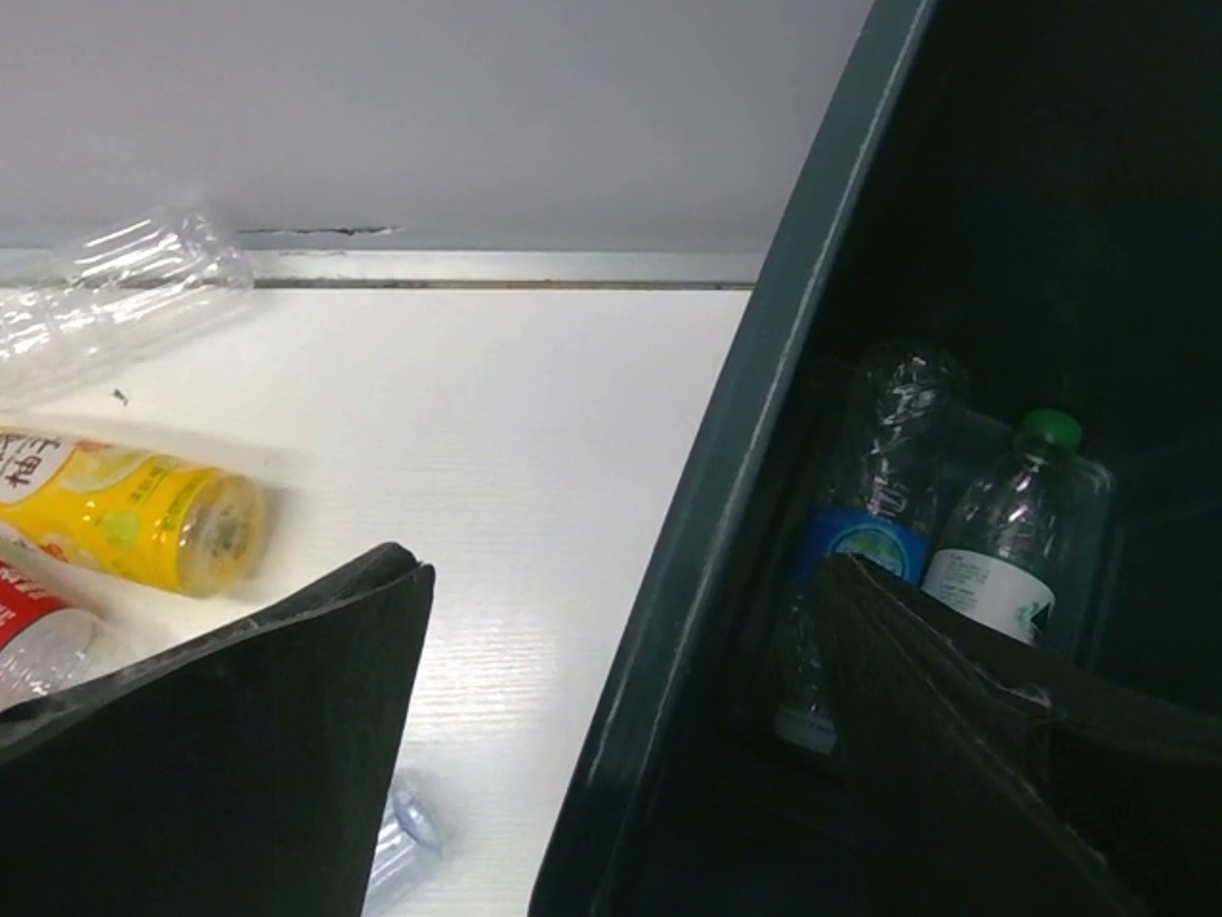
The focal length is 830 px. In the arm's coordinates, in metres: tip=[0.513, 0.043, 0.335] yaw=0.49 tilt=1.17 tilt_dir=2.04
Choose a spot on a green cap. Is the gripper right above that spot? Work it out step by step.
Green cap: at (1049, 425)
Going straight down, the gripper lands at: (594, 655)
Gap right in the picture ~ 0.260 m
Gap up in the picture ~ 0.130 m
Picture right, in the arm's axes = (cos(yaw), sin(yaw)) = (cos(0.49), sin(0.49)) = (0.882, 0.471)
Picture up, in the arm's axes = (-sin(yaw), cos(yaw)) = (-0.471, 0.882)
Move = gap right * picture right + gap up * picture up = 0.260 * (0.882, 0.471) + 0.130 * (-0.471, 0.882) = (0.168, 0.237) m
Goal = tip + move = (0.513, 0.043) + (0.168, 0.237) = (0.681, 0.280) m
Distance to move = sqrt(0.168**2 + 0.237**2) = 0.291 m
Lined up (within 0.02 m)? 0.291 >= 0.02, so no
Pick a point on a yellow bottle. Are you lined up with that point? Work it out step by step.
Yellow bottle: at (149, 516)
Going straight down, the gripper lands at: (594, 655)
Gap right in the picture ~ -0.216 m
Gap up in the picture ~ 0.058 m
Picture right, in the arm's axes = (cos(yaw), sin(yaw)) = (cos(0.49), sin(0.49)) = (0.882, 0.471)
Picture up, in the arm's axes = (-sin(yaw), cos(yaw)) = (-0.471, 0.882)
Move = gap right * picture right + gap up * picture up = -0.216 * (0.882, 0.471) + 0.058 * (-0.471, 0.882) = (-0.218, -0.051) m
Goal = tip + move = (0.513, 0.043) + (-0.218, -0.051) = (0.295, -0.008) m
Distance to move = sqrt((-0.218)**2 + (-0.051)**2) = 0.224 m
Lined up (within 0.02 m)? 0.224 >= 0.02, so no
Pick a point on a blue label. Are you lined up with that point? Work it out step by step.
Blue label: at (841, 530)
Going straight down, the gripper lands at: (594, 655)
Gap right in the picture ~ 0.124 m
Gap up in the picture ~ 0.061 m
Picture right, in the arm's axes = (cos(yaw), sin(yaw)) = (cos(0.49), sin(0.49)) = (0.882, 0.471)
Picture up, in the arm's axes = (-sin(yaw), cos(yaw)) = (-0.471, 0.882)
Move = gap right * picture right + gap up * picture up = 0.124 * (0.882, 0.471) + 0.061 * (-0.471, 0.882) = (0.081, 0.112) m
Goal = tip + move = (0.513, 0.043) + (0.081, 0.112) = (0.594, 0.155) m
Distance to move = sqrt(0.081**2 + 0.112**2) = 0.138 m
Lined up (within 0.02 m)? 0.138 >= 0.02, so no
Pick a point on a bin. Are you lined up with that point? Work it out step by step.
Bin: at (1121, 190)
Going straight down, the gripper lands at: (594, 655)
Gap right in the picture ~ 0.205 m
Gap up in the picture ~ 0.173 m
Picture right, in the arm's axes = (cos(yaw), sin(yaw)) = (cos(0.49), sin(0.49)) = (0.882, 0.471)
Picture up, in the arm's axes = (-sin(yaw), cos(yaw)) = (-0.471, 0.882)
Move = gap right * picture right + gap up * picture up = 0.205 * (0.882, 0.471) + 0.173 * (-0.471, 0.882) = (0.099, 0.249) m
Goal = tip + move = (0.513, 0.043) + (0.099, 0.249) = (0.612, 0.292) m
Distance to move = sqrt(0.099**2 + 0.249**2) = 0.268 m
Lined up (within 0.02 m)? 0.268 >= 0.02, so no
